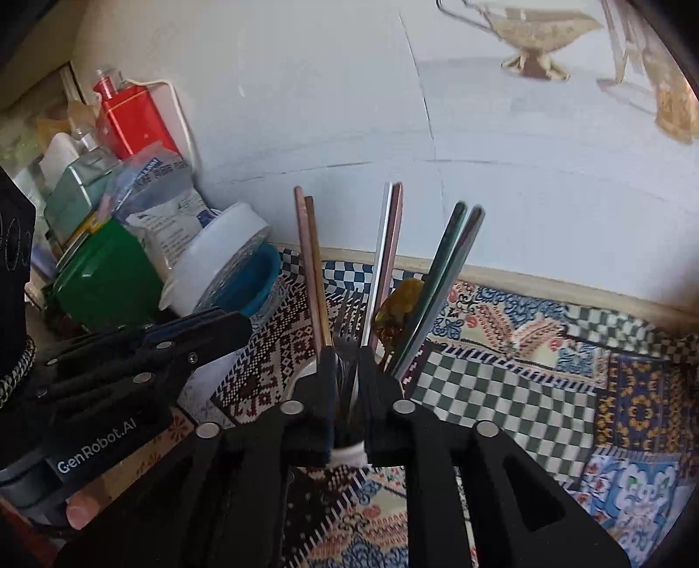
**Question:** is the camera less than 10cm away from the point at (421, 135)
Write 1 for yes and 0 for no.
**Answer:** 0

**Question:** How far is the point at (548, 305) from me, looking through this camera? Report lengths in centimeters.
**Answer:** about 23.0cm

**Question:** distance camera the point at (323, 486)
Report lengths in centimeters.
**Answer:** about 21.0cm

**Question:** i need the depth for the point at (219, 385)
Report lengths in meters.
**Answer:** about 0.336m

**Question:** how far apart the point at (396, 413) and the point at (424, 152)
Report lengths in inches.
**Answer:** about 8.9in

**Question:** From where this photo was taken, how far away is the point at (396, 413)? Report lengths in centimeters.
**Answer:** about 7.3cm

